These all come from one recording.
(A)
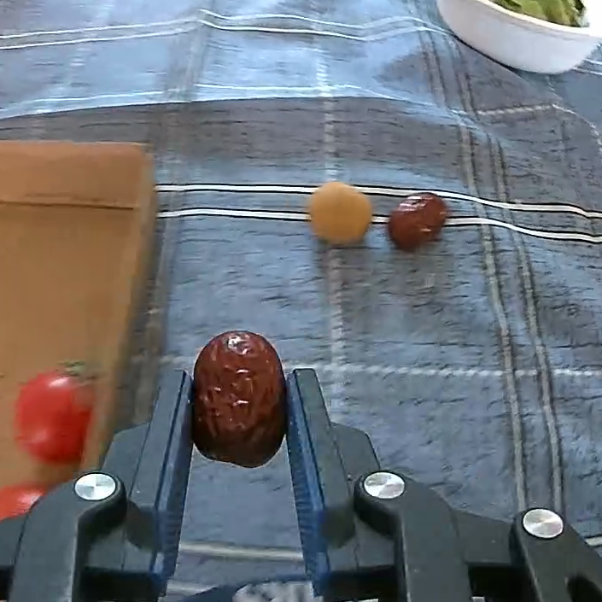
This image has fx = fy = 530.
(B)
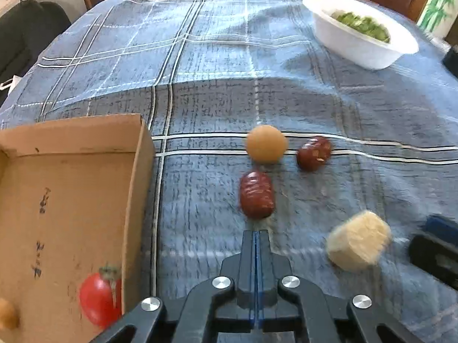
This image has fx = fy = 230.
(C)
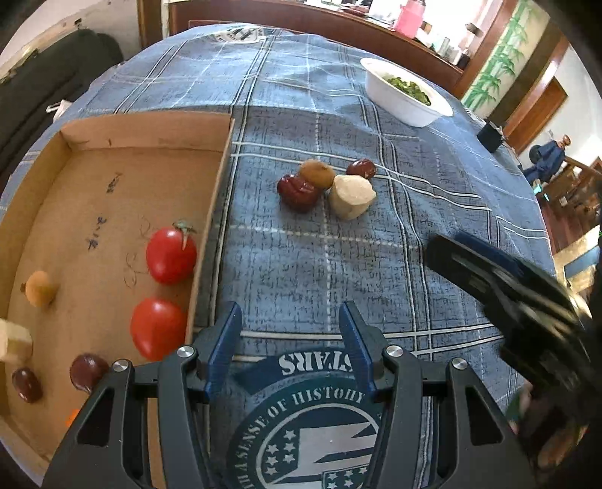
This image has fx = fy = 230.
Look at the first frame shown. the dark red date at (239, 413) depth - 11.0 cm
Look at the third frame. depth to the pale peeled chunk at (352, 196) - 15.6 cm
